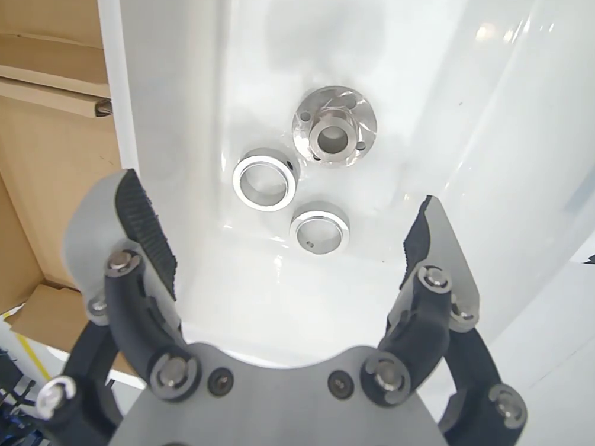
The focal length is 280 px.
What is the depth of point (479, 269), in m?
0.227
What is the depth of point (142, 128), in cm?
12.5
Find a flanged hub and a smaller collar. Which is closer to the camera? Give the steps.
Flanged hub: pixel (335, 134), depth: about 18.2 cm
Smaller collar: pixel (320, 228), depth: about 23.6 cm
Compare the depths: 18.2 < 23.6
Closer: flanged hub
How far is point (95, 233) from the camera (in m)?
0.083
